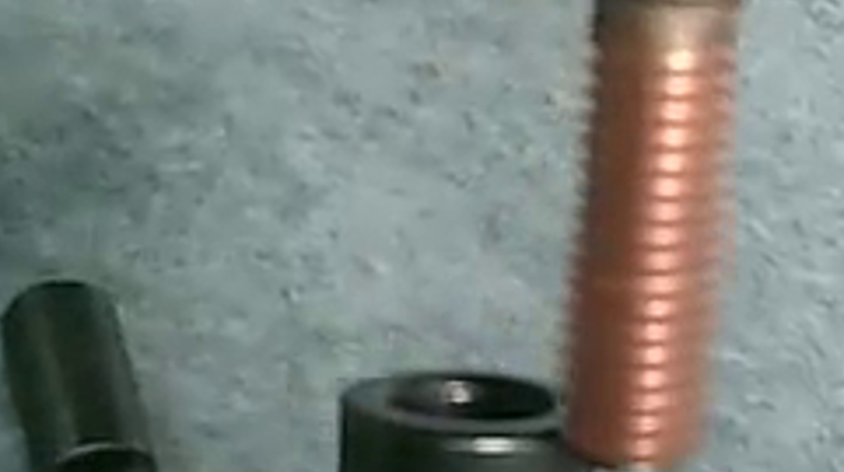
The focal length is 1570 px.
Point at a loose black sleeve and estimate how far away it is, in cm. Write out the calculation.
Location: (71, 396)
Edges: (16, 412), (134, 379)
Size in pixels = √((134 − 16)² + (412 − 379)²) = 123 px
True size ≈ 1.7 cm
Distance from the camera = focal length × true size ÷ size in pixels = 1570 × 1.7 ÷ 123 = 21.7 cm
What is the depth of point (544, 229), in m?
0.321
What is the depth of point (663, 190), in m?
0.091
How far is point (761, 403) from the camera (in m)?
0.308
